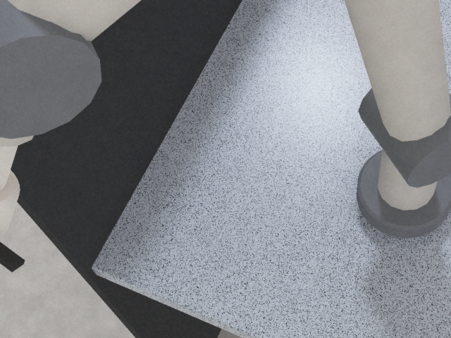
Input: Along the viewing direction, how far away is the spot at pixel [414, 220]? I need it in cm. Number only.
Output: 93.7
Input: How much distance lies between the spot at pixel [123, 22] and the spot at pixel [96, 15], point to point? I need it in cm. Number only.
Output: 41.1
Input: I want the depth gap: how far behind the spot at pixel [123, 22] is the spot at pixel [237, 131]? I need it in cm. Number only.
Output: 21.7
